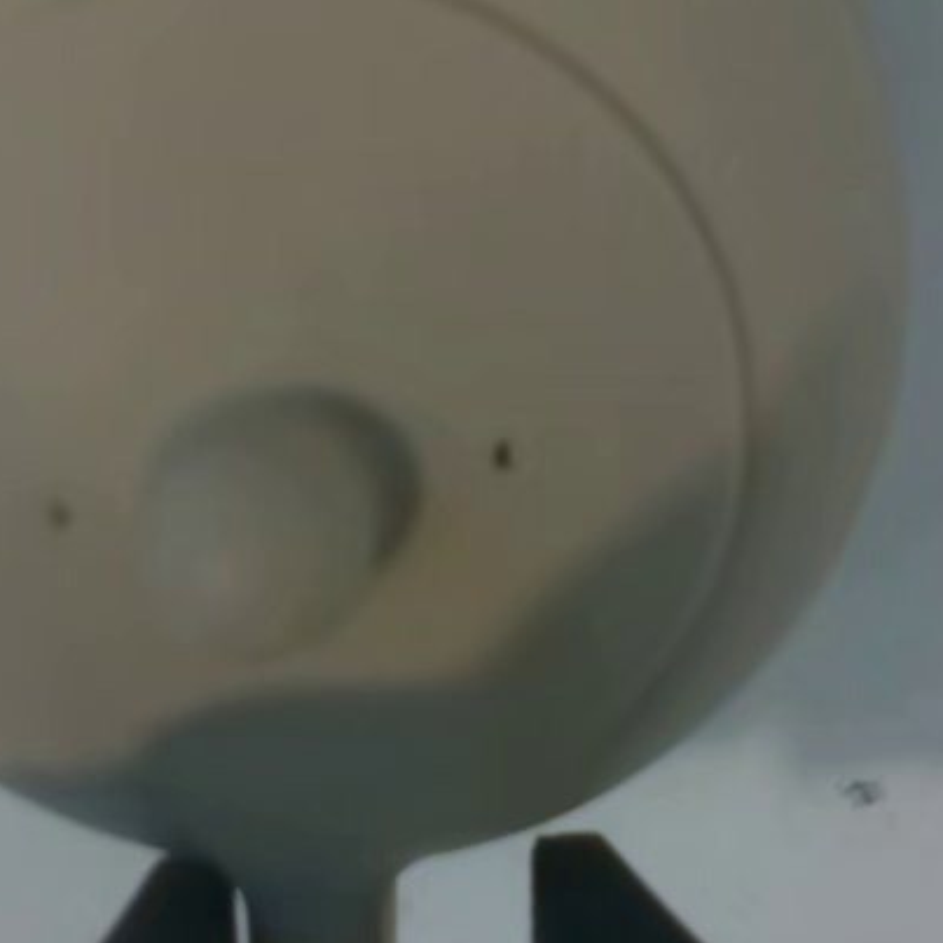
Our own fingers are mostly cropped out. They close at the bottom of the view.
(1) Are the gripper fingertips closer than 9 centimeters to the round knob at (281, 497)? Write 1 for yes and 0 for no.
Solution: 1
